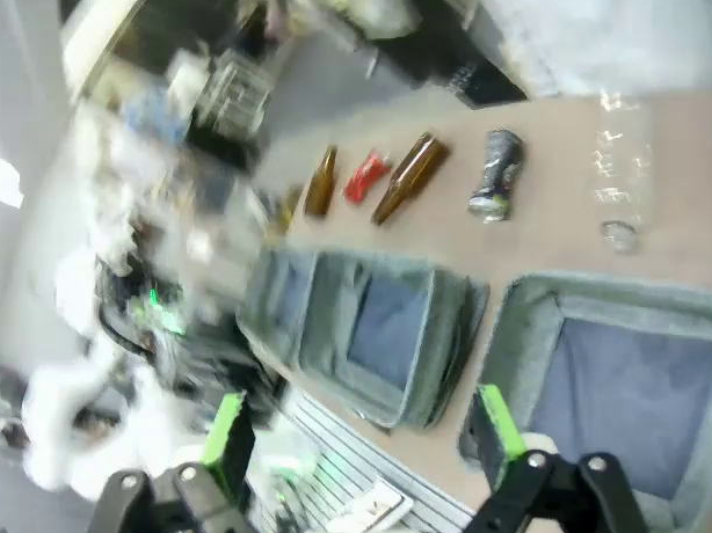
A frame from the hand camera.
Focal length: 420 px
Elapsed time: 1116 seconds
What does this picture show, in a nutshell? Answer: It shows a gripper's view of a table with bottles, cans and grey fabric baskets in a cluttered workspace.
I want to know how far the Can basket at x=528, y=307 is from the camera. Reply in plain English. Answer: Roughly 46.2cm.
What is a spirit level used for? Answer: It is used to check whether a surface is perfectly horizontal or vertical.
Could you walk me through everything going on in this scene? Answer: Brown glass bottles, a red crumpled-looking item, a dark can and a clear plastic bottle lie in a row on a light brown table, next to grey fabric baskets. Gripper fingers with bright green pads reach in from the bottom edge. The background is a blurry, cluttered room with white robot-like equipment and some green lights.
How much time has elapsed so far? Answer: 1116 seconds
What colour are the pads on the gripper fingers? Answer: They are bright green.
